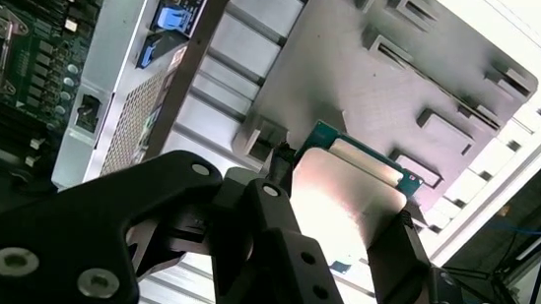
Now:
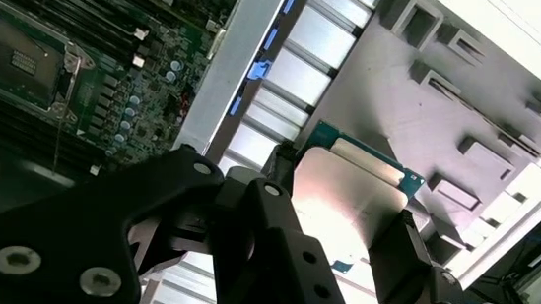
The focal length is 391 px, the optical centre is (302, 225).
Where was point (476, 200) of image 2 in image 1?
[438, 177]
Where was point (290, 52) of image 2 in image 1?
[234, 18]
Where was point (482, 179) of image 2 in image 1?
[443, 155]
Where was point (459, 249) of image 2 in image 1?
[422, 229]
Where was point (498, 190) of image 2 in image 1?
[460, 167]
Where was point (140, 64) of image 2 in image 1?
[73, 28]
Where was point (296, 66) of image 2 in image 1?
[241, 33]
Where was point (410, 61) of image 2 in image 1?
[360, 27]
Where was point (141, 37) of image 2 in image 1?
out of view
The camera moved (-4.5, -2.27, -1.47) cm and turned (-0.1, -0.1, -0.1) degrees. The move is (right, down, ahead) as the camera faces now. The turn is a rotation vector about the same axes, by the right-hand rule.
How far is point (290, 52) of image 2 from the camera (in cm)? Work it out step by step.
In image 1: (234, 18)
Lens distortion: small
Without the rotation = (234, 18) rotated by (0.1, 0.1, 0.1) degrees = (235, 17)
Shift in x = 235 - 290 = -55 px
Pixels from centre = 235 - 302 = -67 px
Depth = (focal length * move right - pixels from centre * move ahead) / shift = (391 * (-4.5) - (-67) * (-1.47)) / (-55) = (-1759.5 - 98.49) / (-55) = -1857.99 / (-55) = 33.8 cm
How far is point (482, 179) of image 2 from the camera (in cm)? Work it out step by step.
In image 1: (443, 155)
Lens distortion: small
Without the rotation = (443, 155) rotated by (0.1, 0.1, 0.1) degrees = (444, 154)
Shift in x = 444 - 482 = -38 px
Pixels from centre = 444 - 302 = 142 px
Depth = (focal length * move right - pixels from centre * move ahead) / shift = (391 * (-4.5) - 142 * (-1.47)) / (-38) = (-1759.5 - (-208.74)) / (-38) = -1550.76 / (-38) = 40.8 cm
